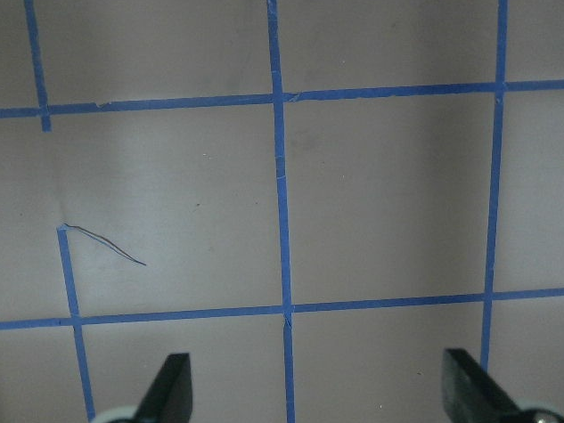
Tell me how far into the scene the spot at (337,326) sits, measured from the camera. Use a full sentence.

Along the camera's viewing axis, the spot at (337,326) is 49.2 cm out.

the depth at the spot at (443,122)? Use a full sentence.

As far as I can tell, the spot at (443,122) is 44.5 cm from the camera.

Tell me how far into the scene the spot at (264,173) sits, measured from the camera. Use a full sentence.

The spot at (264,173) appears at a camera distance of 45.2 cm.

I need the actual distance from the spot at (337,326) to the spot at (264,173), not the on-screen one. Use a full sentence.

Measured in 3D, the distance from the spot at (337,326) to the spot at (264,173) is 20.3 cm.

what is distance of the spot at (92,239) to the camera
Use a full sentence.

The spot at (92,239) sits 46.3 cm from the camera.

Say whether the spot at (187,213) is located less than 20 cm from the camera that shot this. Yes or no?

no

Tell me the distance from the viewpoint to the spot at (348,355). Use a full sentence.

The camera's distance to the spot at (348,355) comes out to 50.1 cm.

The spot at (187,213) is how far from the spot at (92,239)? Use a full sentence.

The spot at (92,239) and the spot at (187,213) are 11.1 cm apart.

